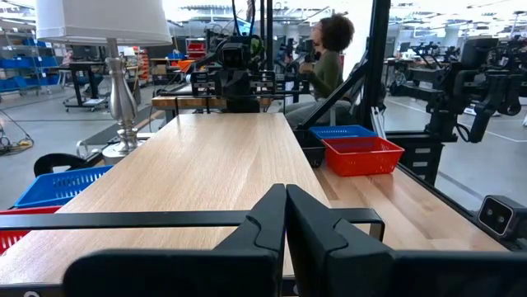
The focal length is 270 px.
[request] Does the red basket at (359, 156) measure less than 3.5 inches from side to side? Reply YES or NO.
[reply] NO
[request] Measure how far the red basket at (359, 156) and the black basket at (311, 145) are from each other. (Unit: inches)
[reply] 6.3 inches
[request] How far back from the lens is the blue basket at (335, 131) (inches)?
[reply] 29.0 inches
